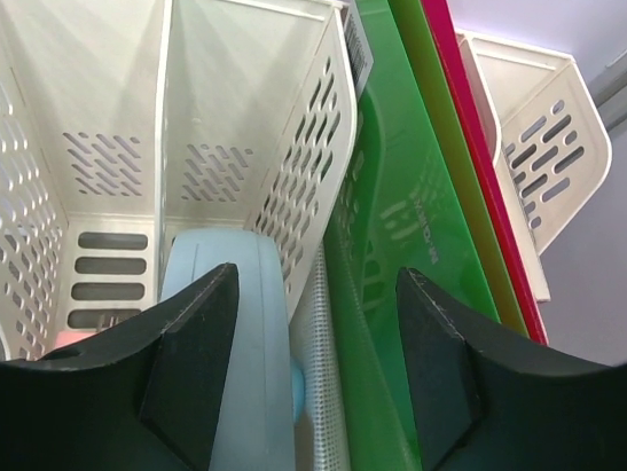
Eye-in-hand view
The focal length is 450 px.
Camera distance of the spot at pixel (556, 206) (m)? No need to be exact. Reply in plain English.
The camera sees the spot at pixel (556, 206) at a depth of 0.28 metres.
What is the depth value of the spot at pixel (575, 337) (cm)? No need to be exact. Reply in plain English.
From the lens, the spot at pixel (575, 337) is about 34 centimetres away.
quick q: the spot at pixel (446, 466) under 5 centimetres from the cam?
nope
